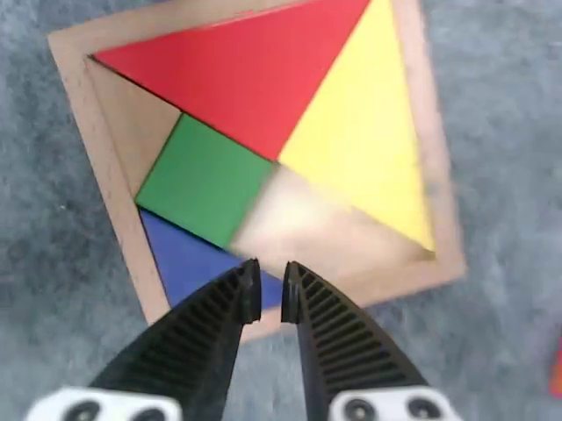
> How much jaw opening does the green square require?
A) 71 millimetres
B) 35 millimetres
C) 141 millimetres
B)
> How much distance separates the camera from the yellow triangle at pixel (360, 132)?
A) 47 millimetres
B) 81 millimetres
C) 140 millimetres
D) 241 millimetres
C)
